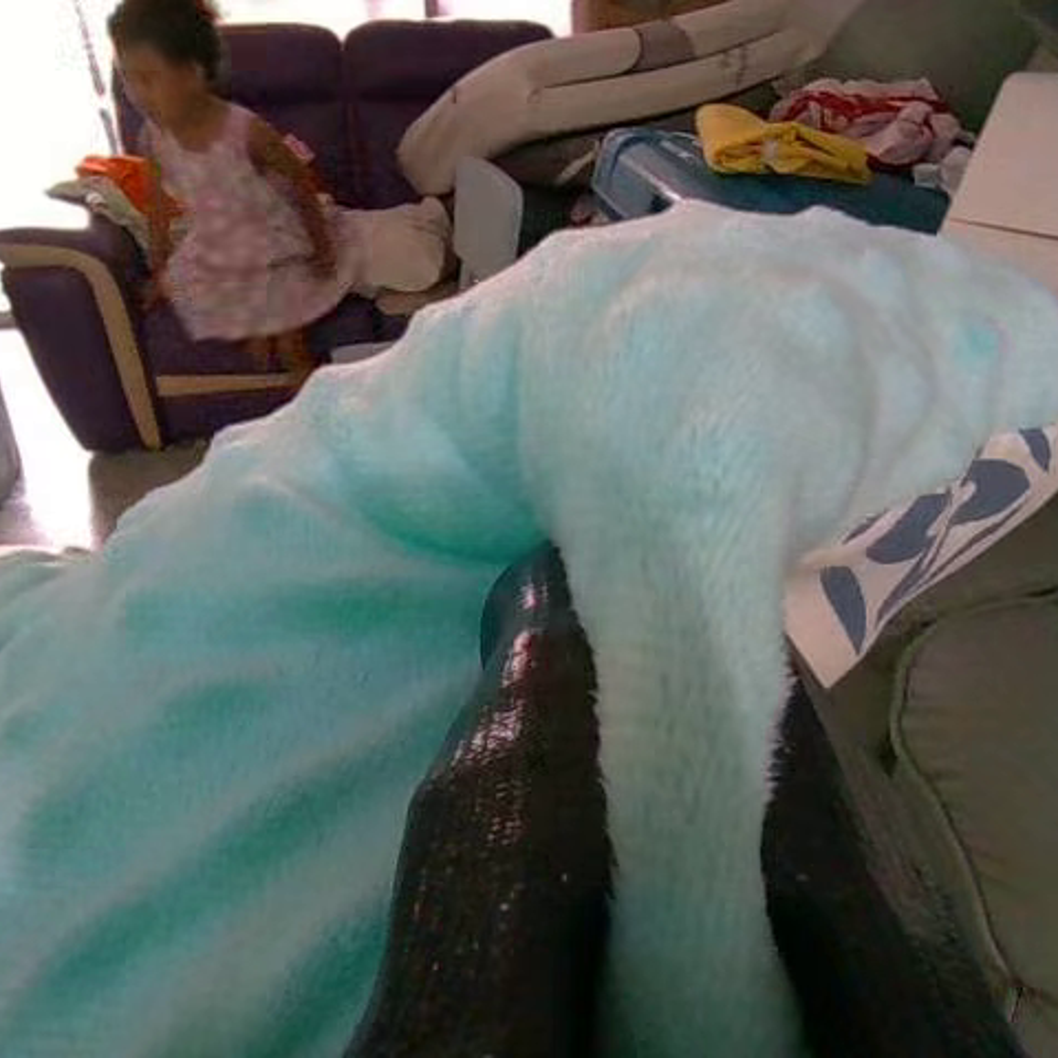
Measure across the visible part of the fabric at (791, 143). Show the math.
Actual span ≈ 17.1 cm
Edge pixels: (699, 136), (864, 150)
Apparent span = √((864 - 699)² + (150 - 136)²) = 166 px
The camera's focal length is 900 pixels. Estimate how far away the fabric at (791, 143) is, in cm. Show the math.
Distance = focal length · actual span / apparent span = 900 · 17.1 / 166 = 92.7 cm
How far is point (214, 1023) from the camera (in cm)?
7.9
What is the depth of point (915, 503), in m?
0.12
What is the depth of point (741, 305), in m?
0.08
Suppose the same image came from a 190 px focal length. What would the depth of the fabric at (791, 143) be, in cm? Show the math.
Distance = focal length · actual span / apparent span = 190 · 17.1 / 166 = 19.6 cm
